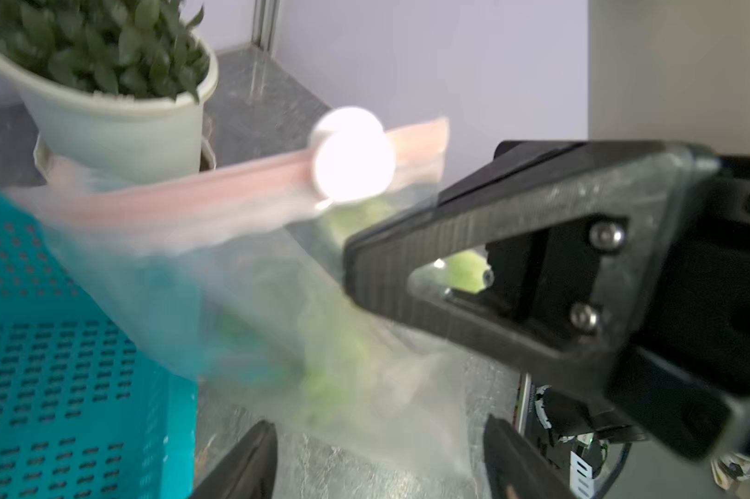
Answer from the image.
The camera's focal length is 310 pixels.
Is the teal basket at [46, 374] on the gripper's right or left side? Answer: left
Tool tip moves 20 centimeters along its heading. Still short of the teal basket at [46, 374] afterwards? (Y/N) Answer: N
